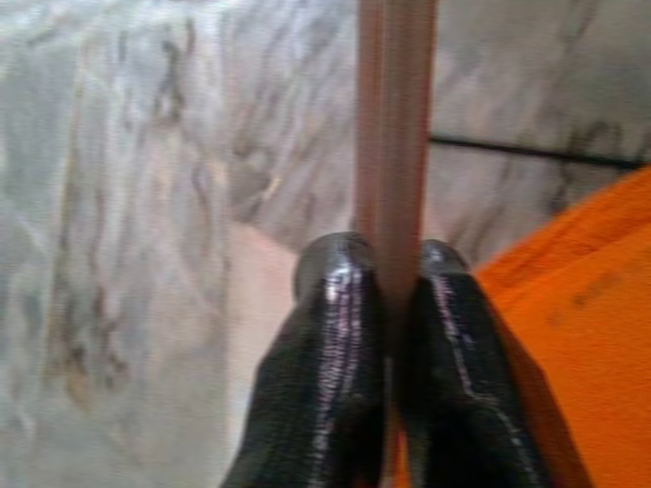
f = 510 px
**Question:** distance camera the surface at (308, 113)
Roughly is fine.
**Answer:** Close to 0.91 m.

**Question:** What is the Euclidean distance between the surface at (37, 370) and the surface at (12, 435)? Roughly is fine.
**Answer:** Roughly 0.10 m.

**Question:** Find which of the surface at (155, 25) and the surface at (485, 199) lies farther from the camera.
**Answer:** The surface at (155, 25) is further.

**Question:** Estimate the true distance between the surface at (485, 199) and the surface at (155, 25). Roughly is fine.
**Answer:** Best guess: 0.73 m.

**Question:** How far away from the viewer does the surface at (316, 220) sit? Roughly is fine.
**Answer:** Approximately 0.84 m.

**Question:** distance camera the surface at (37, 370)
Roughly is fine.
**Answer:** Around 0.83 m.

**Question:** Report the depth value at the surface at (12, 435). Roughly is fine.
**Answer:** I'd estimate 0.81 m.

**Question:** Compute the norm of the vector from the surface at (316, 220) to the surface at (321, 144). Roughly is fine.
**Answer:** My estimate is 0.14 m.

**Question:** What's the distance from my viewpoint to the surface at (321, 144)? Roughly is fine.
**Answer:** It's roughly 0.89 m from the lens.

